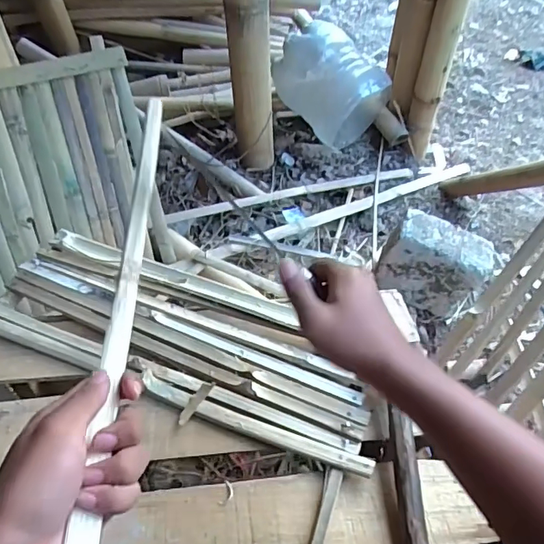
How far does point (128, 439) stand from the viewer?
1.038ft

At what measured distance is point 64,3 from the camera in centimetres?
136.6

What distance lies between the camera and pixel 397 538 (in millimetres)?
480

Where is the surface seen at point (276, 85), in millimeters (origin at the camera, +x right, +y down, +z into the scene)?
(13, -531, 1386)

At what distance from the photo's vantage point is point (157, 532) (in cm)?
49.5

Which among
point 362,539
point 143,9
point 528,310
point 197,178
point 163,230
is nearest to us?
point 362,539

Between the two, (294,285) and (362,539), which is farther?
(362,539)

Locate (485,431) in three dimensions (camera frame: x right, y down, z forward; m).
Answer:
(0.153, 0.115, 0.351)

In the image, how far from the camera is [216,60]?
5.327 feet

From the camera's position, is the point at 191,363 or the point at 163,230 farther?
the point at 163,230

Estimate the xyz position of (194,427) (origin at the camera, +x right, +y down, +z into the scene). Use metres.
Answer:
(-0.089, 0.180, 0.563)

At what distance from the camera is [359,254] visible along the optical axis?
1.167 m

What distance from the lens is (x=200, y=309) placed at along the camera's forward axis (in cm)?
66.7

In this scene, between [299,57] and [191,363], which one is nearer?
[191,363]

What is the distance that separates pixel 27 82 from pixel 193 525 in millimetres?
791

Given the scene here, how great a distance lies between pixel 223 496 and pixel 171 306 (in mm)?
256

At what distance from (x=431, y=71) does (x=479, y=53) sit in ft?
2.963

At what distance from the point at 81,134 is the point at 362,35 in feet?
4.963

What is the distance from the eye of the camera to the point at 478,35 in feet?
6.708

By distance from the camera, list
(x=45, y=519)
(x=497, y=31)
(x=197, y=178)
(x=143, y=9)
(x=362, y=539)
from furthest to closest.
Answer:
(x=497, y=31) → (x=143, y=9) → (x=197, y=178) → (x=362, y=539) → (x=45, y=519)

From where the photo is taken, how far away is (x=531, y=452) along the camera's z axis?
33.9 centimetres

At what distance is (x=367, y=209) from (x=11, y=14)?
109.9 cm

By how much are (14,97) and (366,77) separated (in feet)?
2.752
